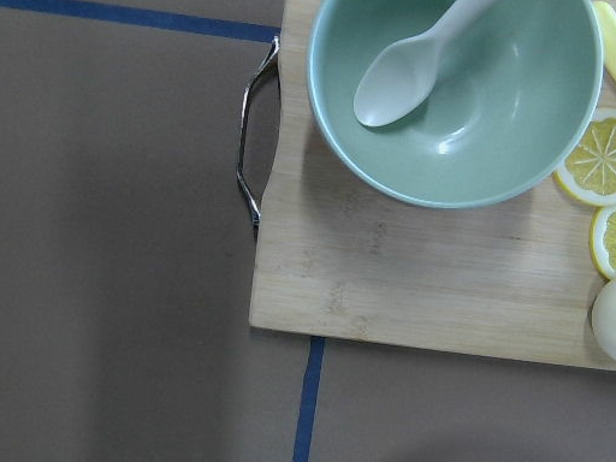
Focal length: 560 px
The front-to-back separation from pixel (532, 82) back to pixel (175, 101) is 5 centimetres.
The real-world distance between pixel (302, 193) and pixel (532, 82) is approximately 14 centimetres.
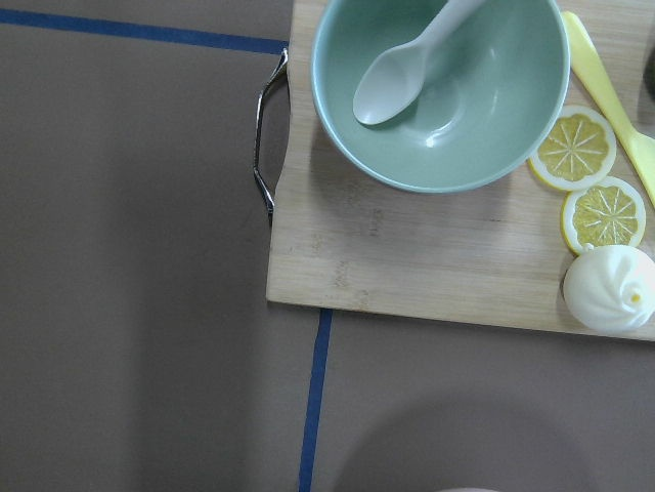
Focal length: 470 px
The real-world distance between pixel (577, 254) and pixel (312, 271) is approximately 19 centimetres.
